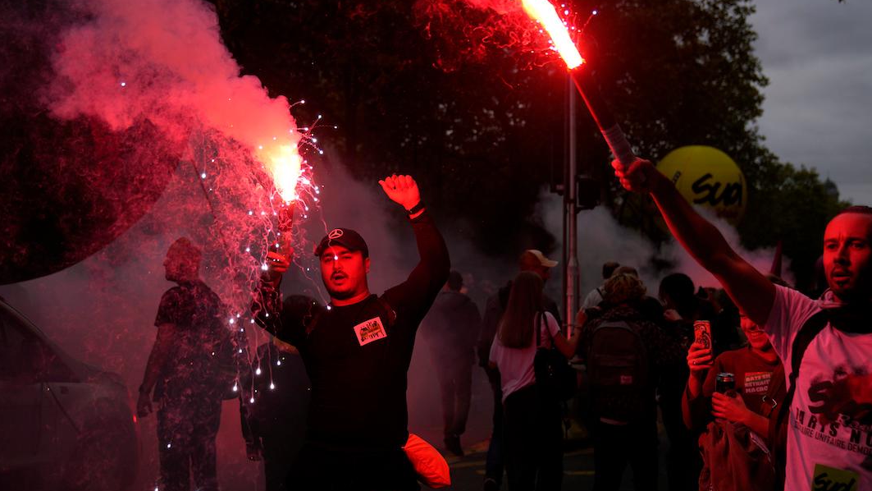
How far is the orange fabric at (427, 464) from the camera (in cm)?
385.2
